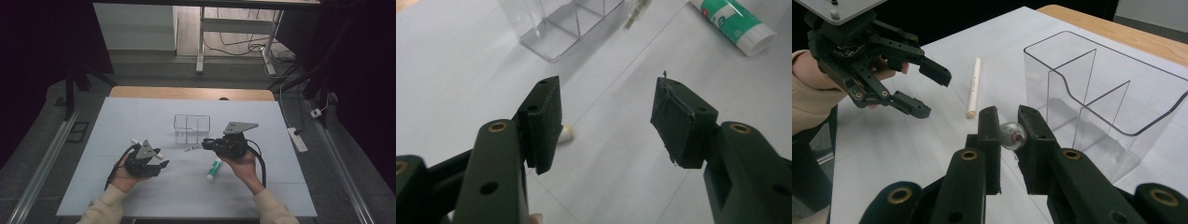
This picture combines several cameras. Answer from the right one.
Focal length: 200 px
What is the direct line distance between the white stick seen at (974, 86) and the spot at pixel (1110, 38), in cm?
30.7 centimeters.
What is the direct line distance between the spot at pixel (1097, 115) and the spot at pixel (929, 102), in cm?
25.9 centimeters.
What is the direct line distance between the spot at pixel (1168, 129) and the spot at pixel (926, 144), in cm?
29.3 centimeters.
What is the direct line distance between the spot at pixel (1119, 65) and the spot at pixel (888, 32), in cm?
24.6 centimeters.
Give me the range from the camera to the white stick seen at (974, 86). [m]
0.328 meters.
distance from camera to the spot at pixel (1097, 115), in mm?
154 millimeters.
